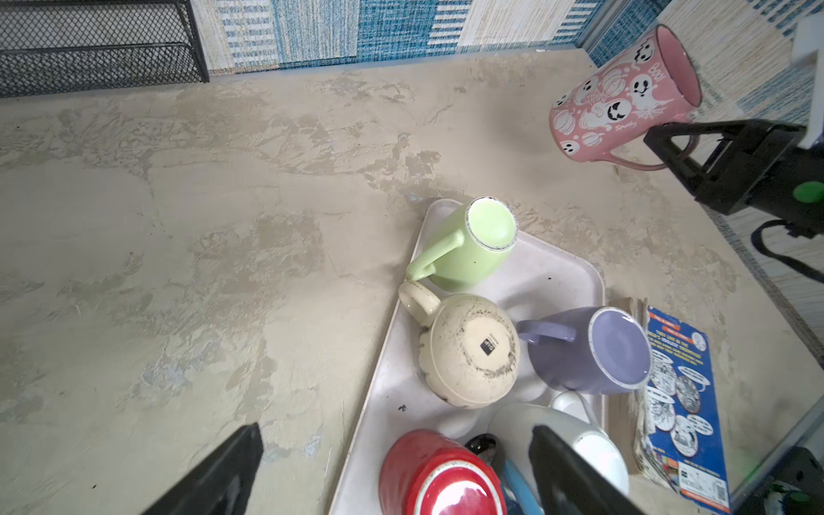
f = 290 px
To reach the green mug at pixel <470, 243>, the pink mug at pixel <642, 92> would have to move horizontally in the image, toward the left.
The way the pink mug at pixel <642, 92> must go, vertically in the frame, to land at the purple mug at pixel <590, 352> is down.
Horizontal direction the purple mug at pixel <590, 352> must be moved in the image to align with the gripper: left.
